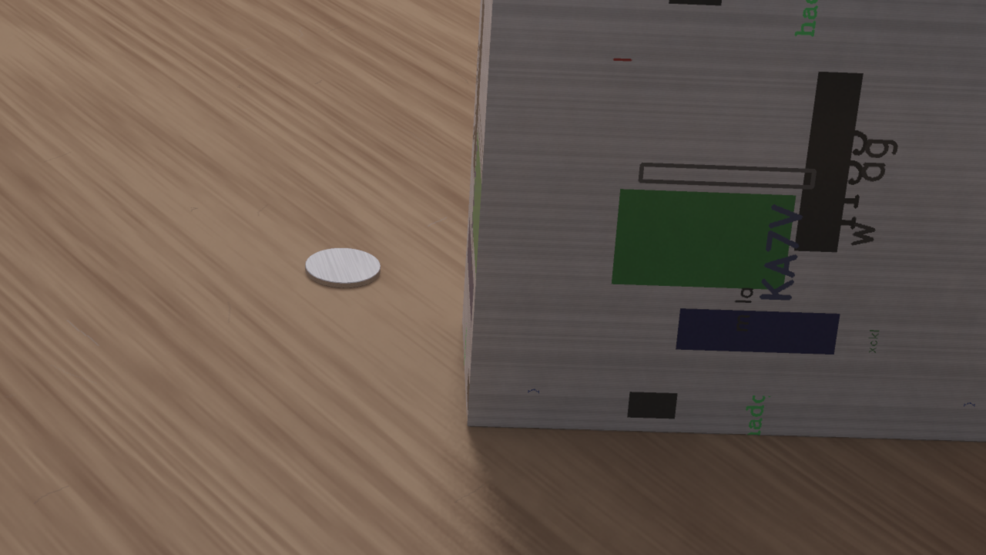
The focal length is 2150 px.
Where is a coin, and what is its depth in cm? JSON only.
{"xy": [343, 267], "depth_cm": 67.2}
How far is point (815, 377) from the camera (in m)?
0.59
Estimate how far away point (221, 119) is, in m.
0.77
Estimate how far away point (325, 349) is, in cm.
63.1
